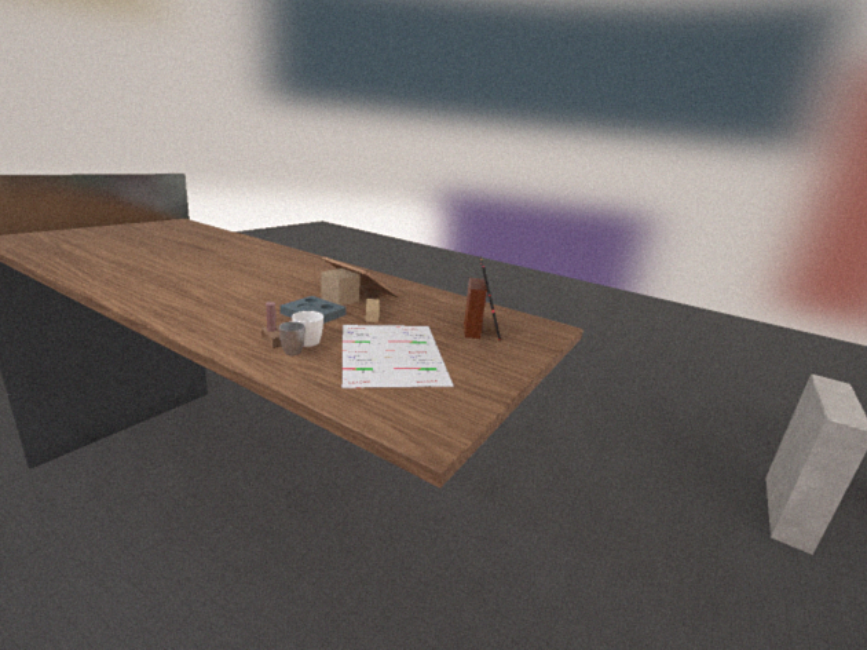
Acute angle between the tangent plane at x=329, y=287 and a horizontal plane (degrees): 90
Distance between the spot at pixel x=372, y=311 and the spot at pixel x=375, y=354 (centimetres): 18.8
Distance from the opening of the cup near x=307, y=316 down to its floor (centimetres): 5.6
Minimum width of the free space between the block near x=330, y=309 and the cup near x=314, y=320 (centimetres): 5.5
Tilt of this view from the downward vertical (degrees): 68
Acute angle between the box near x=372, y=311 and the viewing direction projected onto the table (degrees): 8
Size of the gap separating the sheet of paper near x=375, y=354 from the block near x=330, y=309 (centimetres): 4.0
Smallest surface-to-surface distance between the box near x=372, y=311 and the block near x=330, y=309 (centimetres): 5.0
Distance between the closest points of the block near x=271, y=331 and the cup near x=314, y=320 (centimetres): 1.1
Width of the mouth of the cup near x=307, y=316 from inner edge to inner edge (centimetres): 6.1
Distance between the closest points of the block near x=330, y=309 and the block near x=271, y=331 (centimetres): 8.7
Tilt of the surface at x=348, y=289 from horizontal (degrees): 90
